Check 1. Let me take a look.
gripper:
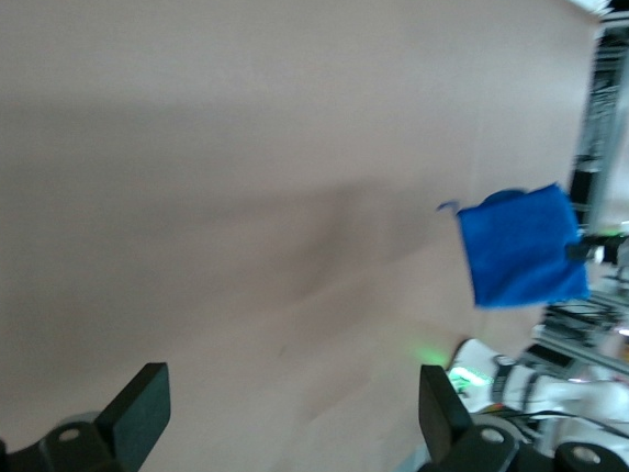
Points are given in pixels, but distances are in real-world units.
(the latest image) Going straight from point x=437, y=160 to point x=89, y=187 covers 67.1 centimeters.
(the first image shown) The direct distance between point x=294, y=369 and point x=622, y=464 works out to 66.1 centimeters.
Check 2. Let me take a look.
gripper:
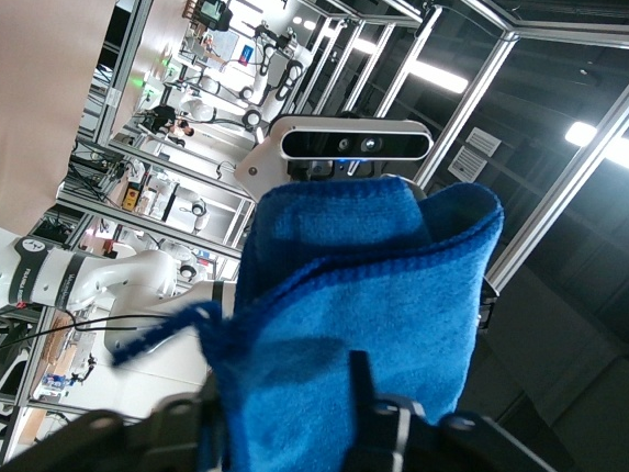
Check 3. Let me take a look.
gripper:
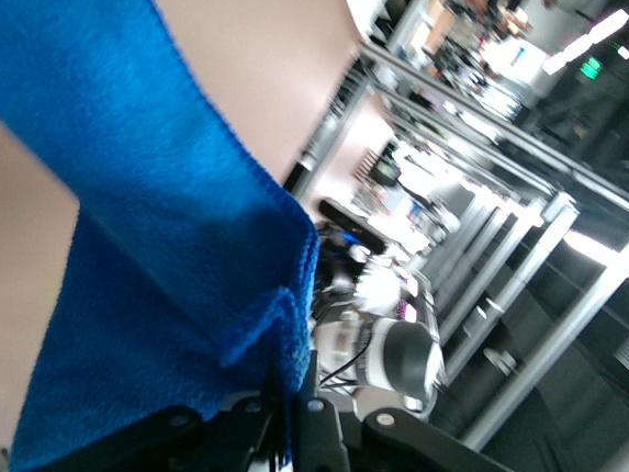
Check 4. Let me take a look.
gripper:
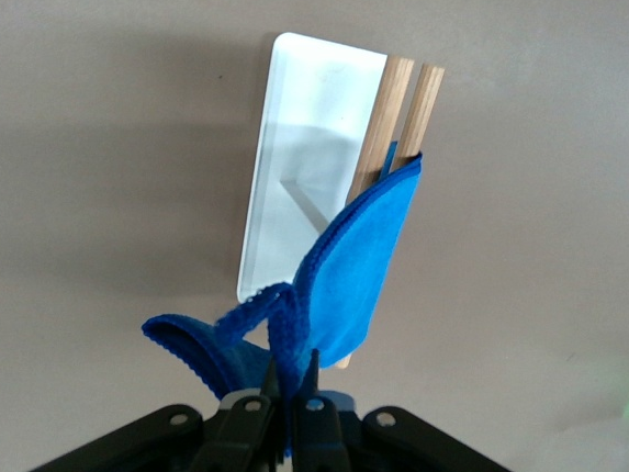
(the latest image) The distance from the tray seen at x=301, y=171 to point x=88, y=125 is 16.8 centimeters.
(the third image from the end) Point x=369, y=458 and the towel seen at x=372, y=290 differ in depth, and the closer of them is point x=369, y=458.
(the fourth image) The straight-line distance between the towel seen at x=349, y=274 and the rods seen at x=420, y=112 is 11.4 centimeters.
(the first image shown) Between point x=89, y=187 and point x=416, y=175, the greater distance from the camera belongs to point x=416, y=175.
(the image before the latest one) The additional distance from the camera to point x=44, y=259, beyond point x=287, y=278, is 46.6 centimeters.
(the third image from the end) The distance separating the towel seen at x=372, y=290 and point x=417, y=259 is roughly 2.1 centimeters.
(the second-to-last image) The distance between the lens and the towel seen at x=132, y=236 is 18.7 centimeters.
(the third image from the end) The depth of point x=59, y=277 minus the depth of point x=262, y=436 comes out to 66.9 centimeters.
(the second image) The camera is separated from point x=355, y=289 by 16.1 centimeters.
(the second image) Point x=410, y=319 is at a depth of 17.0 centimeters.
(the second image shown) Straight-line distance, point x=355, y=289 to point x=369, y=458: 7.6 centimeters.
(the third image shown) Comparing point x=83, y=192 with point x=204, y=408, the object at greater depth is point x=83, y=192.
